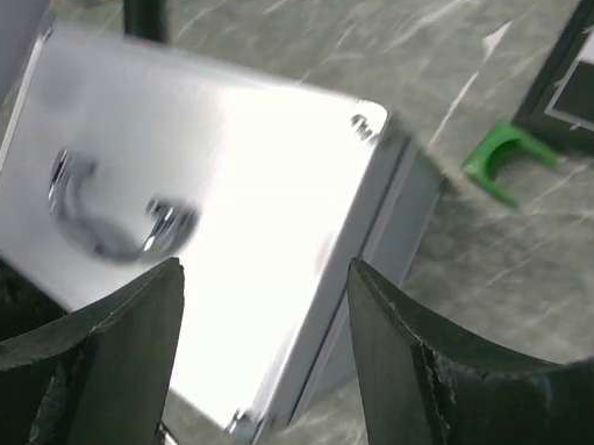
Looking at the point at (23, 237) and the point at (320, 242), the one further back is the point at (23, 237).
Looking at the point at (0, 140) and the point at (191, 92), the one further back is the point at (0, 140).
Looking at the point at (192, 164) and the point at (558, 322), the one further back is the point at (558, 322).
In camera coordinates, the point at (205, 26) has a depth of forty-four centimetres.
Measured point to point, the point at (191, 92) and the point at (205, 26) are twenty-four centimetres apart.
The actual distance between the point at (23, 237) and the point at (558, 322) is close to thirty-four centimetres.
